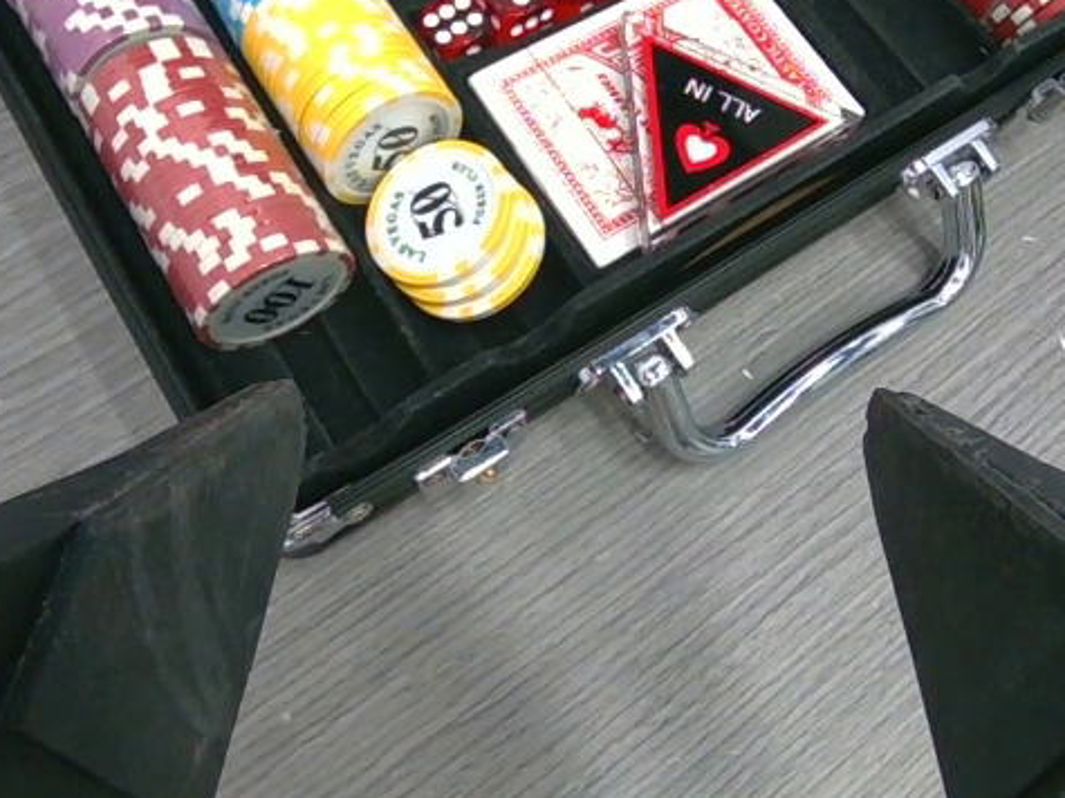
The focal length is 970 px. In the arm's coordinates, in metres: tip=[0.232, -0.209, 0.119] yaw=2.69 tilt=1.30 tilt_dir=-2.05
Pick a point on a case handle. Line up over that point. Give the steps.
Case handle: pixel (642, 368)
Going straight down, the gripper lands at: (545, 537)
Offset right in the image ≈ 0.021 m
Offset up in the image ≈ 0.035 m
Image right, in the arm's axes = (cos(yaw), sin(yaw)) = (cos(2.69), sin(2.69)) = (-0.900, 0.436)
Image up, in the arm's axes = (-sin(yaw), cos(yaw)) = (-0.436, -0.900)
Move = offset right × image right + offset up × image up = 0.021 × (-0.900, 0.436) + 0.035 × (-0.436, -0.900) = (-0.034, -0.022) m
Goal = tip + move = (0.232, -0.209) + (-0.034, -0.022) = (0.198, -0.231) m
Length of the move = √((-0.034)² + (-0.022)²) = 0.040 m
Already lined up (within 0.02 m)? 0.040 ≥ 0.02, so no
